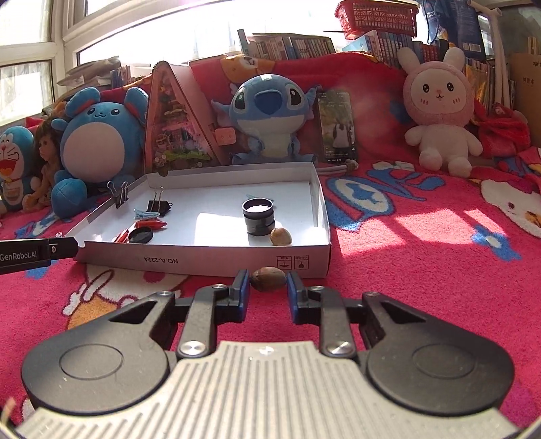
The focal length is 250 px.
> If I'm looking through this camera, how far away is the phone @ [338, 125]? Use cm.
48.9 centimeters.
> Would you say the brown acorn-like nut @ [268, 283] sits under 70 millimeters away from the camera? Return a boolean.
False
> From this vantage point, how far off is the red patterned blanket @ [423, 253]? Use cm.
21.3 centimeters.
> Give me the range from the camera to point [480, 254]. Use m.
0.195 meters.
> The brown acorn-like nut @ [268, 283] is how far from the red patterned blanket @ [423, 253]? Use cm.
17.8 centimeters.
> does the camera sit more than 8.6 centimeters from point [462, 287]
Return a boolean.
True
